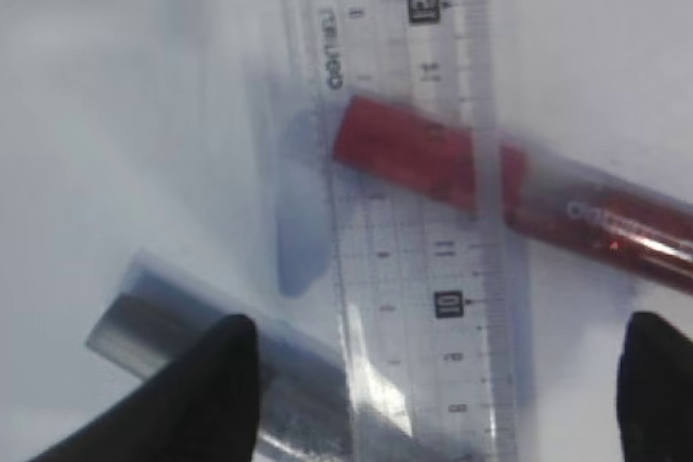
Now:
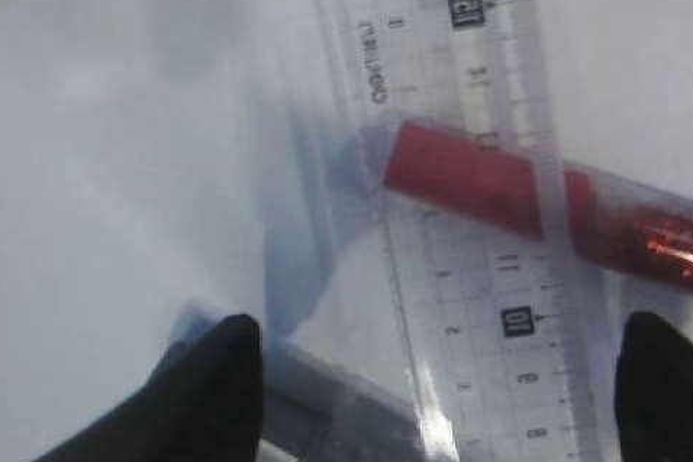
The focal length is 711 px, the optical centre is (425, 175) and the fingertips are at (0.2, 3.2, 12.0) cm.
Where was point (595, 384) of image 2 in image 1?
[520, 364]
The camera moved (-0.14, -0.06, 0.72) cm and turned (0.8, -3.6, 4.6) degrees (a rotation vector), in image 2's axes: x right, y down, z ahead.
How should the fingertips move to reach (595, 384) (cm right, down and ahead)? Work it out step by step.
In image 1: (520, 364)
Lens distortion: small, but the shift is too small to rely on once the turn is undone
Depth by eye ≈ 12.8 cm
Right of the camera = (x − centre x) × depth / focal length = (595 − 425) × 12.8 / 711 = 3.1 cm
Down from the camera = (y − centre y) × depth / focal length = (384 − 175) × 12.8 / 711 = 3.8 cm
Offset = (right, down, depth) − fingertips = (3.1, 3.8, 12.8) − (0.2, 3.2, 12.0) = (2.9, 0.6, 0.8) cm
Between the fingers? maybe
